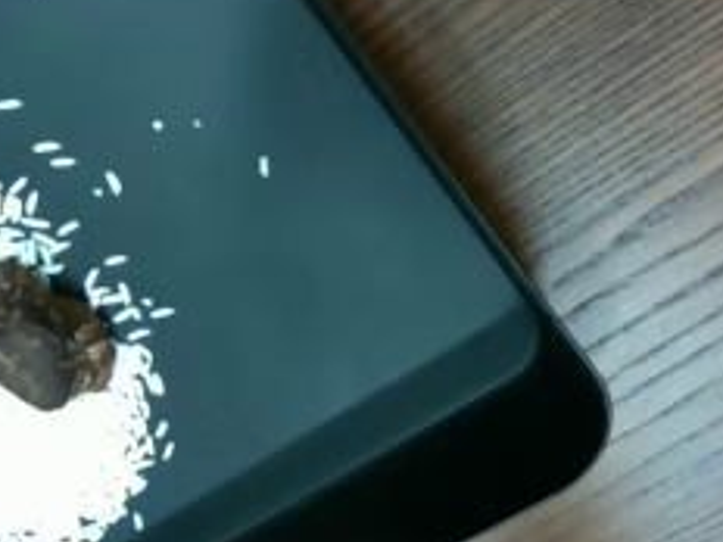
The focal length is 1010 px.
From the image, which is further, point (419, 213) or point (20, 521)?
point (20, 521)

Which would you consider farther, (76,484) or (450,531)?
(76,484)

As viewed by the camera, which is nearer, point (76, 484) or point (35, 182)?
point (35, 182)

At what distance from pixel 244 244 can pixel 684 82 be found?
113mm

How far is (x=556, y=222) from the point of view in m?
0.263

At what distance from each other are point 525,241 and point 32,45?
131 mm

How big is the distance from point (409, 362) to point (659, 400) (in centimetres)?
7.1

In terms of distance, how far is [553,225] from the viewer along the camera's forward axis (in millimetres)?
263

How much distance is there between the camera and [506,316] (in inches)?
10.76

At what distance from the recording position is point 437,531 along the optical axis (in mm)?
267

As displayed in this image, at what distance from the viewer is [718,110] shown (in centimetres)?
25.1

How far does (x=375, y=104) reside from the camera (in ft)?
0.811

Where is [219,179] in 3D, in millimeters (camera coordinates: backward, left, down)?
(-254, 36, -22)

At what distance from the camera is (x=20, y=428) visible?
28.5cm

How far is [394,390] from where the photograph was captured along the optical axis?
0.283 meters

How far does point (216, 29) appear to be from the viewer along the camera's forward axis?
238mm

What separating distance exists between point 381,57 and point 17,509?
174 millimetres

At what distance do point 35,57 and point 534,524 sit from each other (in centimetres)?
19.4

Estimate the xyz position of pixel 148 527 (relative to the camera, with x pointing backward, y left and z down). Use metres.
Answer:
(-0.303, 0.066, 0.079)

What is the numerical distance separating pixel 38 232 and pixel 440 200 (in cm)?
10.3

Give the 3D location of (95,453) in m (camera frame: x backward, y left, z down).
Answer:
(-0.290, 0.079, 0.054)
